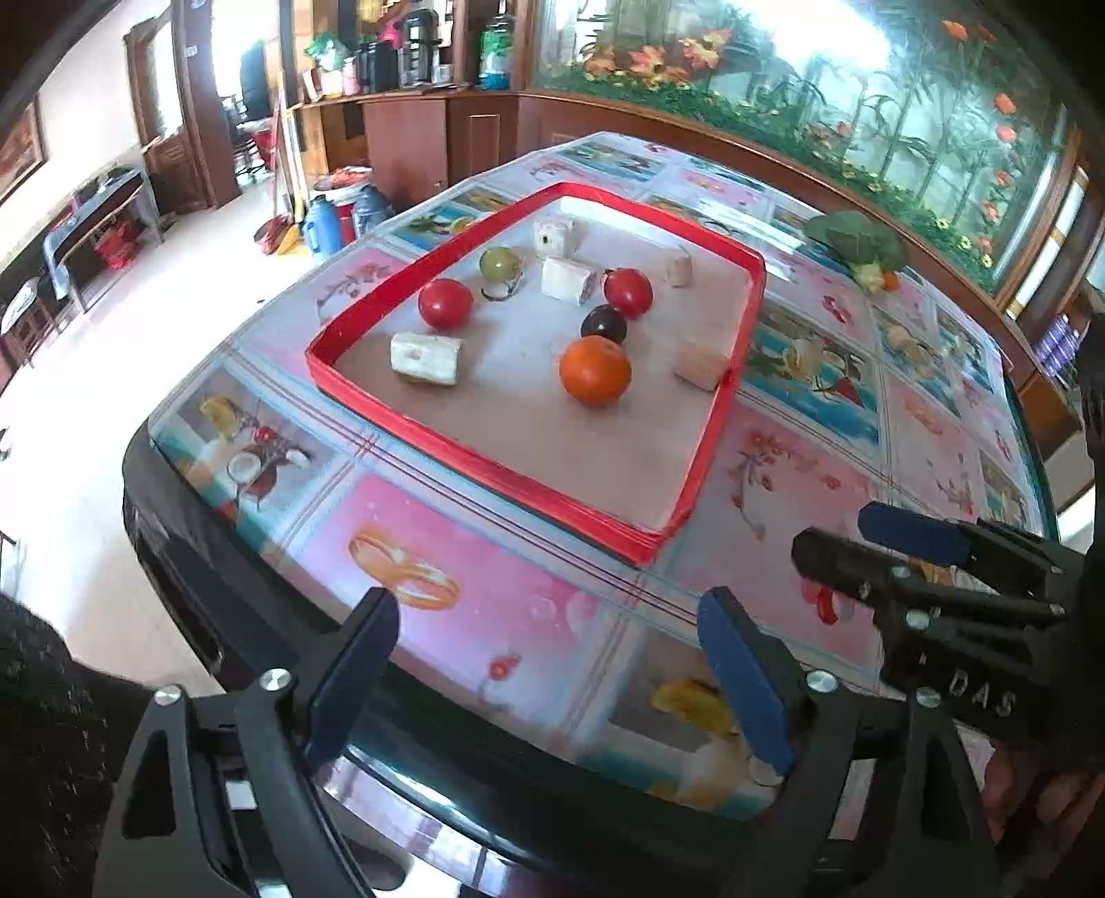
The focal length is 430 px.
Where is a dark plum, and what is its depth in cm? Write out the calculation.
Position in the image: (605, 322)
Opposite edges: (584, 318), (627, 328)
Apparent span = √((627 - 584)² + (328 - 318)²) = 44 px
Real span ≈ 2.5 cm
Depth = focal length · real span / apparent span = 430 · 2.5 / 44 = 24.4 cm
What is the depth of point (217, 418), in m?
0.191
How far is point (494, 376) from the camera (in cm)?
22.0
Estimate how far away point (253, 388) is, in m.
0.204
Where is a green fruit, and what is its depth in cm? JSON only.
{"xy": [498, 263], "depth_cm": 25.1}
